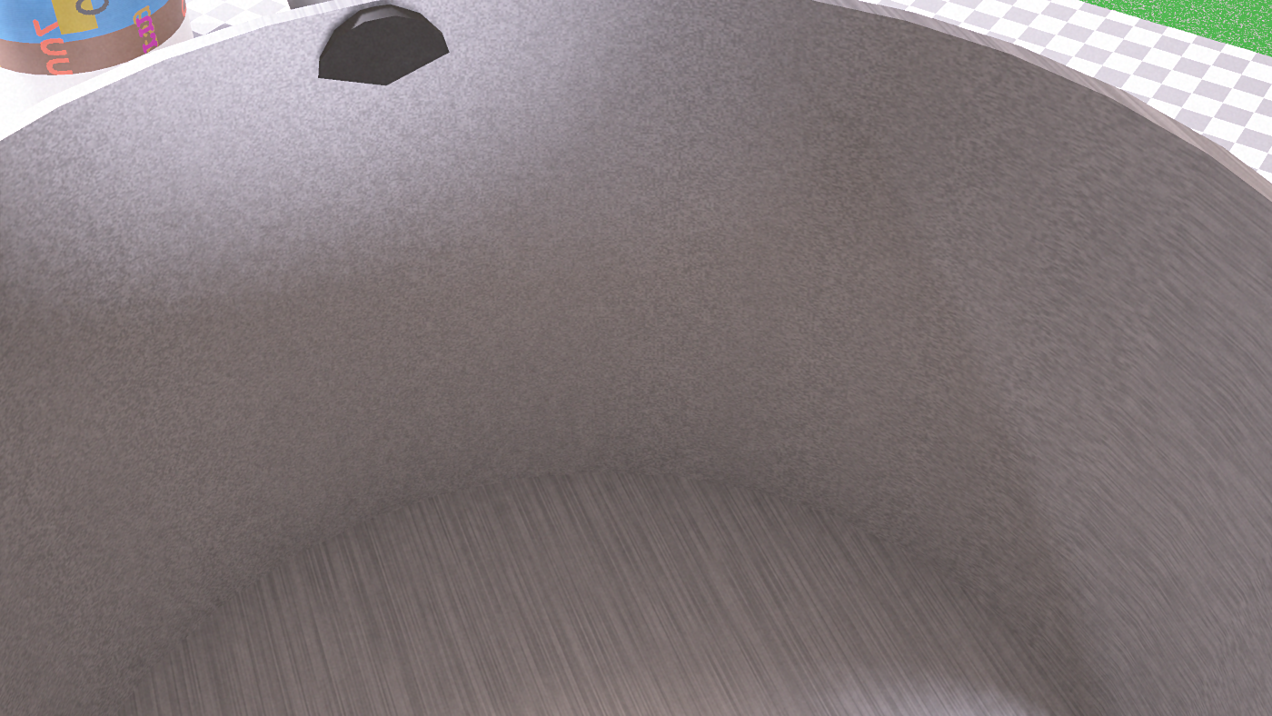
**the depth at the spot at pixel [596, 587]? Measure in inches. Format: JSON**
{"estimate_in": 11.3}

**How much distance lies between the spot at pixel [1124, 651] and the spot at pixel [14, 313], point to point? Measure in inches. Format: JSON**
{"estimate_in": 7.3}

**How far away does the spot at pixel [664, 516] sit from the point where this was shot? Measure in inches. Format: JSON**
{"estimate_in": 11.8}

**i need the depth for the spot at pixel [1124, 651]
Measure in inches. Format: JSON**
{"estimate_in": 9.9}

